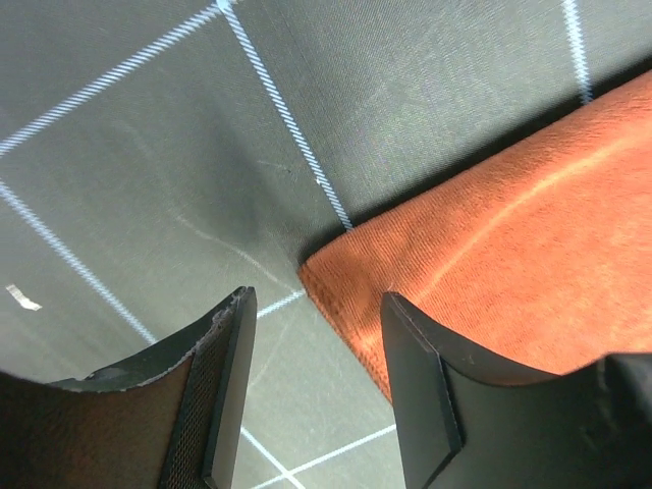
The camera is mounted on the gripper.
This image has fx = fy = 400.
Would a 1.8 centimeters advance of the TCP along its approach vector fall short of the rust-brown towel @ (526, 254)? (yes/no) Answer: Yes.
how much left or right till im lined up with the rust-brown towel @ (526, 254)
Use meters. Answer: right 0.092
